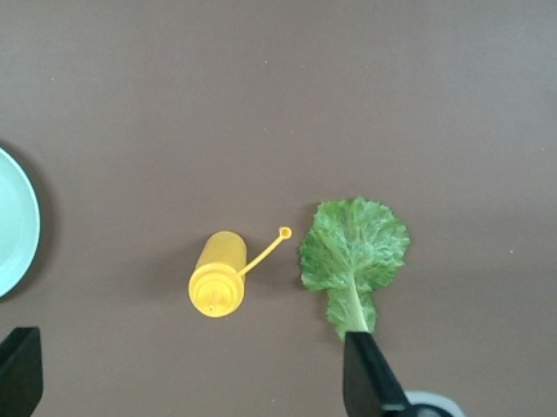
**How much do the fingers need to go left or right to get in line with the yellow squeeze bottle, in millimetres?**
2 right

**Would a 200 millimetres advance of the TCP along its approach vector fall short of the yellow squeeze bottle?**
yes

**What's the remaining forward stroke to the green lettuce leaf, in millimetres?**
383

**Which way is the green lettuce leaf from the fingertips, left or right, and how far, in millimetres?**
146 right

